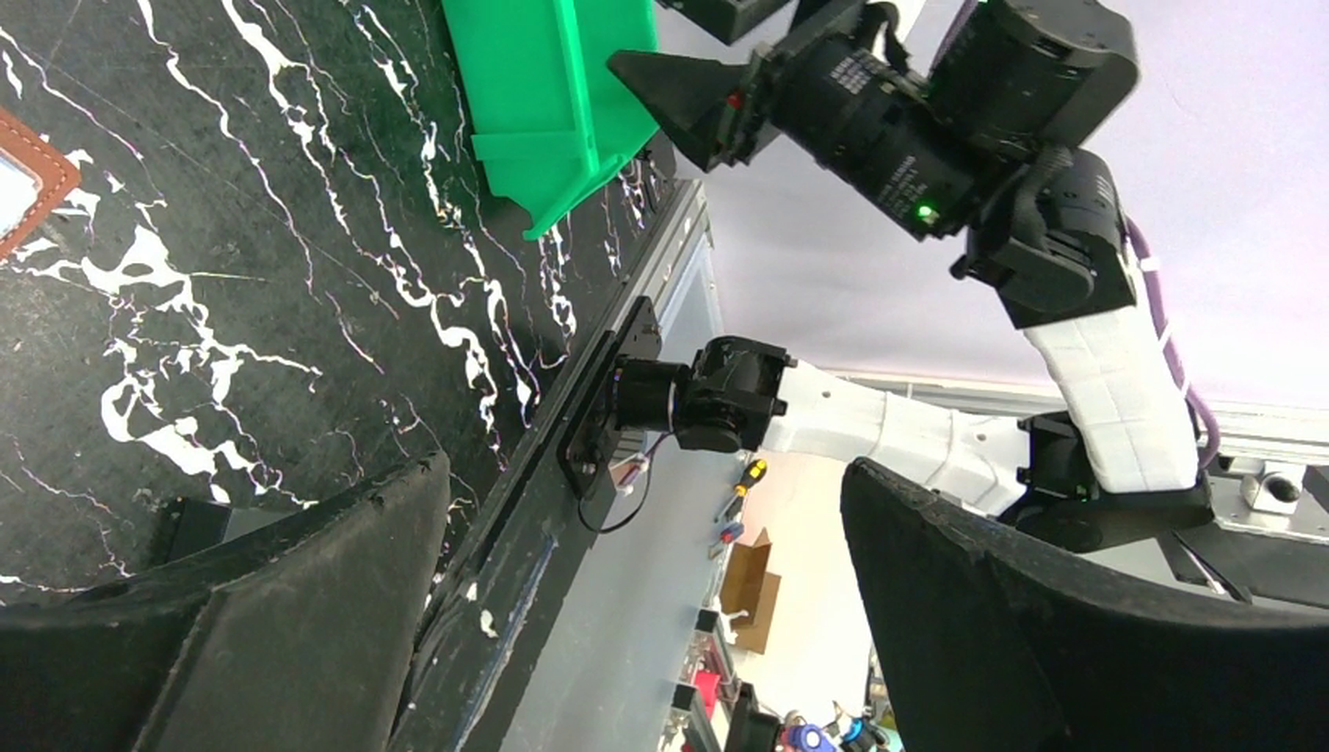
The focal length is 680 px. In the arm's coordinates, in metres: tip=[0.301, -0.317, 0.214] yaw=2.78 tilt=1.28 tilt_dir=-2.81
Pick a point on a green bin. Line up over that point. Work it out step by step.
Green bin: pixel (564, 126)
Spot straight below the gripper: (78, 389)
Offset right in the image ≈ 0.215 m
Offset up in the image ≈ 0.108 m
Image right, in the arm's axes = (cos(yaw), sin(yaw)) = (cos(2.78), sin(2.78)) = (-0.935, 0.354)
Image up, in the arm's axes = (-sin(yaw), cos(yaw)) = (-0.354, -0.935)
Move = offset right × image right + offset up × image up = 0.215 × (-0.935, 0.354) + 0.108 × (-0.354, -0.935) = (-0.239, -0.025) m
Goal = tip + move = (0.301, -0.317) + (-0.239, -0.025) = (0.062, -0.342) m
Distance to move = √((-0.239)² + (-0.025)²) = 0.240 m
Lined up to begin with (within 0.02 m)? 0.240 ≥ 0.02, so no
